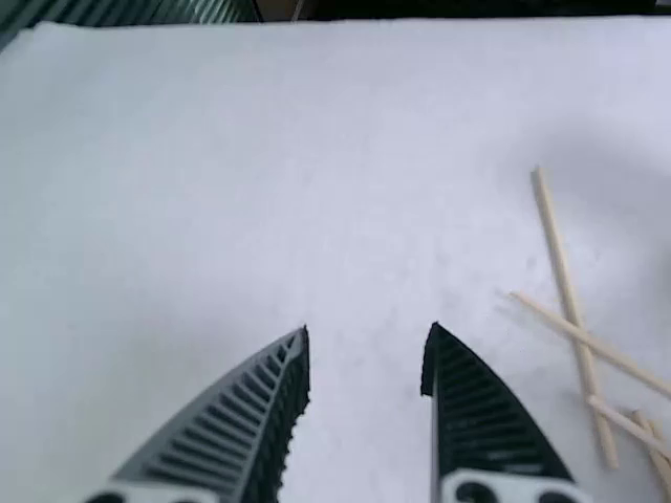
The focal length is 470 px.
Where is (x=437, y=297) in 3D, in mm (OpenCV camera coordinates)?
(62, 28, 288)

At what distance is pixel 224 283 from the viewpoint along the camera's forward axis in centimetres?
31.6

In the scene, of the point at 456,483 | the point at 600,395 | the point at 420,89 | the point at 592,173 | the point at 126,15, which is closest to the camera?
the point at 456,483

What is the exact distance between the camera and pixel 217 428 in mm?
91

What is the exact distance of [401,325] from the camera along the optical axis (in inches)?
11.15

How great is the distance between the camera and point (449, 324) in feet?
0.92

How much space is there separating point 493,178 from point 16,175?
15.08 inches

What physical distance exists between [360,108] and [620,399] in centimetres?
26.0

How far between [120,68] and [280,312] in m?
0.30

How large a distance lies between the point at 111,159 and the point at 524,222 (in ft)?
1.05

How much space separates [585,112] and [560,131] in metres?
0.03

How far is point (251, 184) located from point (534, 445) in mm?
297

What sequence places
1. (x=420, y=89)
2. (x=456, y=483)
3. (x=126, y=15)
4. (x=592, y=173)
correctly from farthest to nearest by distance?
(x=126, y=15), (x=420, y=89), (x=592, y=173), (x=456, y=483)

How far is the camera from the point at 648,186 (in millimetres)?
301

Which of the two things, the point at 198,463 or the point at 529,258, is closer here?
the point at 198,463

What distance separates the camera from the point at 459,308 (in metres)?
0.28

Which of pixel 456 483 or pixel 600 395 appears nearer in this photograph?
pixel 456 483

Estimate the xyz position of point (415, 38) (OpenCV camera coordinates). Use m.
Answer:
(0.066, -0.178, 0.397)

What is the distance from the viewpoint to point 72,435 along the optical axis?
282 millimetres

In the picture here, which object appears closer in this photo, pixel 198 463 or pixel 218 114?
pixel 198 463

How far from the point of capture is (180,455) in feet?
0.28

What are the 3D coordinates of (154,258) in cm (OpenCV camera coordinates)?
(-12.8, 0.5, 33.5)

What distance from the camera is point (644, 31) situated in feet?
1.20
